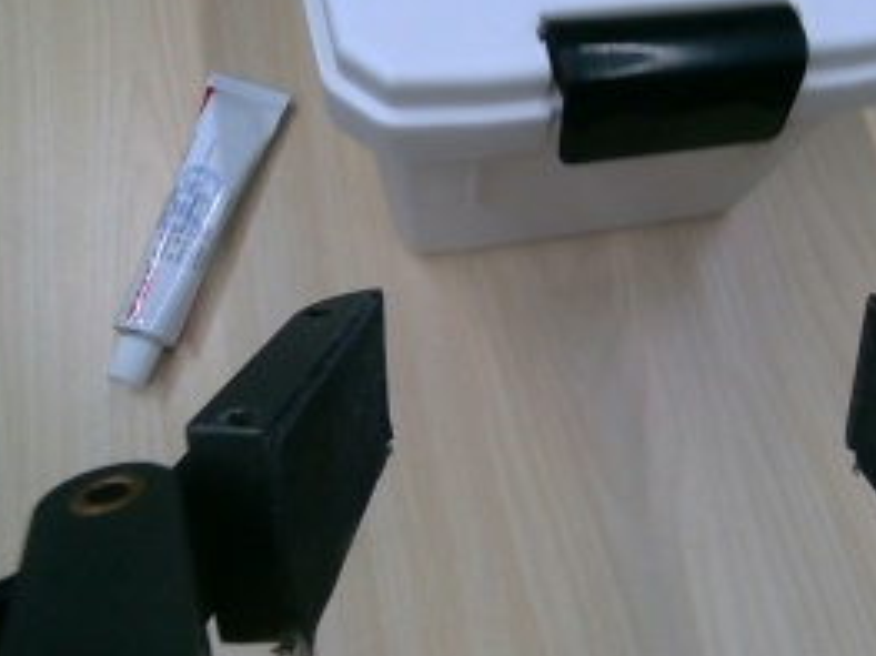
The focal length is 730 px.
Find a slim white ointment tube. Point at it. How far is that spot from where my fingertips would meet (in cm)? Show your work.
Where the fingertips would meet: pixel (606, 325), depth ≈ 11.2 cm
Slim white ointment tube: pixel (241, 108), depth ≈ 30.7 cm
Forward = object depth - fingertip depth = 30.7 - 11.2 = 19.5 cm
Right of the fingertips ≈ -13.9 cm
Down from the fingertips ≈ -8.1 cm
Total distance = sqrt(forward^2 + right^2 + down^2) = sqrt(19.5^2 + (-13.9)^2 + (-8.1)^2) = 25.3 cm
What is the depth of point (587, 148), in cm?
19.2
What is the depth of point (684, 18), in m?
0.18
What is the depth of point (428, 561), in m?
0.27
